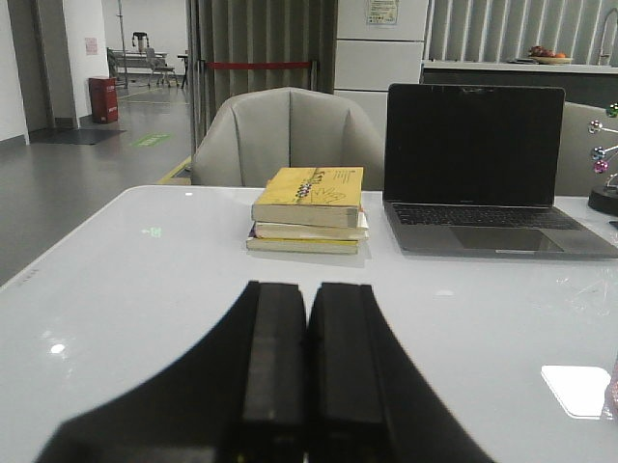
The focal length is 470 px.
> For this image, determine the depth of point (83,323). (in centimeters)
47.9
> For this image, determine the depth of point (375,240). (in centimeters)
69.9
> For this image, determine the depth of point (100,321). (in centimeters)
48.2
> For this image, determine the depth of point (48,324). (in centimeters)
47.5
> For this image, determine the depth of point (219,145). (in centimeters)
111.6
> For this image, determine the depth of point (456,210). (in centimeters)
80.3
